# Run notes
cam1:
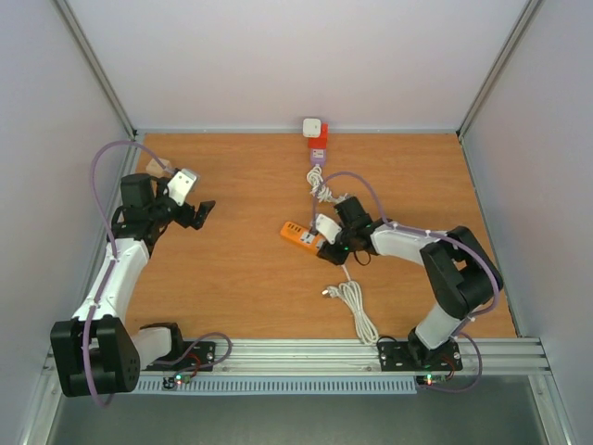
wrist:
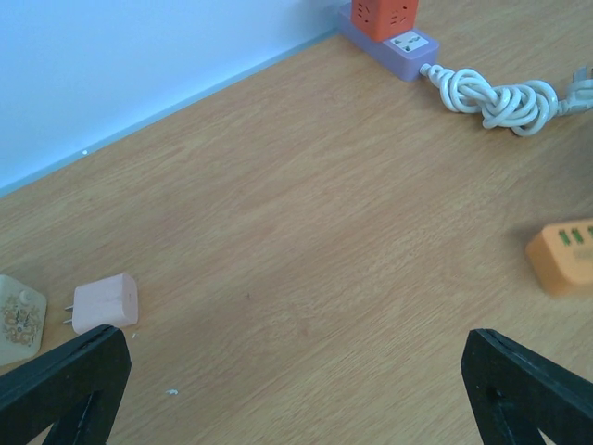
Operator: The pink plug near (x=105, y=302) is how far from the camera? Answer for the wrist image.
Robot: 11.4 inches
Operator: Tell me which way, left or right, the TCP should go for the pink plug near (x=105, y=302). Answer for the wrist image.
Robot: left
